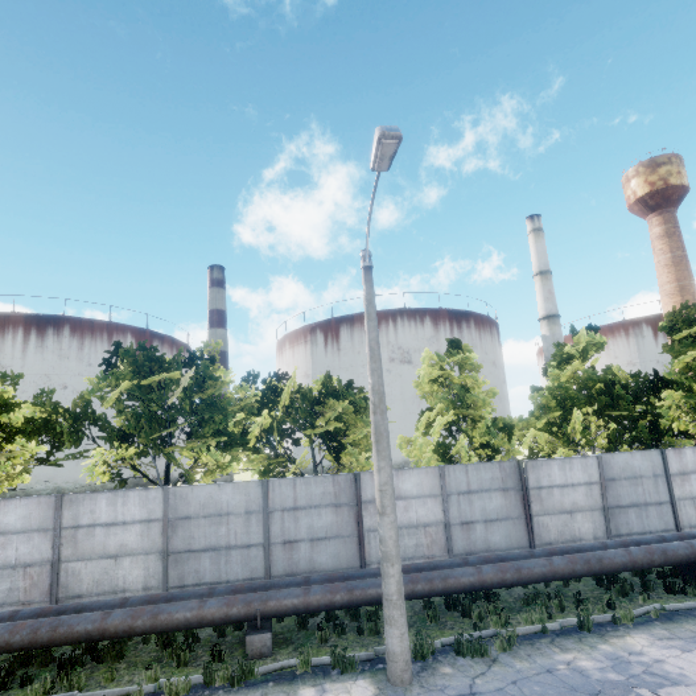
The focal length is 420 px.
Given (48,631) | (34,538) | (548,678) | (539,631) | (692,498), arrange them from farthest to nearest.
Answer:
(692,498) → (34,538) → (539,631) → (48,631) → (548,678)

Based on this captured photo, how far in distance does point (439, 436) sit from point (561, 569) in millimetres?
7141

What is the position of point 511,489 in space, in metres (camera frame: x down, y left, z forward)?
(4.89, -5.56, 14.26)

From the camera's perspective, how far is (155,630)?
880 cm

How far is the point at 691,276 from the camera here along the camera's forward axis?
198 feet

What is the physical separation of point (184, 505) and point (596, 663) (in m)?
10.7

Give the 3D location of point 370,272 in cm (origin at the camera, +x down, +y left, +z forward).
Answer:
(-166, -50, 980)

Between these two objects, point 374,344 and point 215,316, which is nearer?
point 374,344

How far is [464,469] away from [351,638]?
645 cm

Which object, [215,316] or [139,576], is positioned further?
[215,316]

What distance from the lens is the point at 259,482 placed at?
41.5 ft

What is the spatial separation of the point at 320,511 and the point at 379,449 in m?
5.22

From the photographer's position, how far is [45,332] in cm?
7166

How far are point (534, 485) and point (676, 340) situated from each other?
40.1 feet

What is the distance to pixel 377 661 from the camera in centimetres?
866

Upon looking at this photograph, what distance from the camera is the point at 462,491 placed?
13920 millimetres

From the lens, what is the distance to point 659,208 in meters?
63.1

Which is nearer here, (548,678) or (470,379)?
(548,678)

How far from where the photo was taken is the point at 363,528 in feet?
42.7

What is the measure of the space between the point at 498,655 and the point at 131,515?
10177 mm

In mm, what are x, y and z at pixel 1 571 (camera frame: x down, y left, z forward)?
(6142, 9461, 10951)

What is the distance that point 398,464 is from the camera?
250 feet

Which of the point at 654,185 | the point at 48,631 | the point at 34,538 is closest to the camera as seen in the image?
the point at 48,631
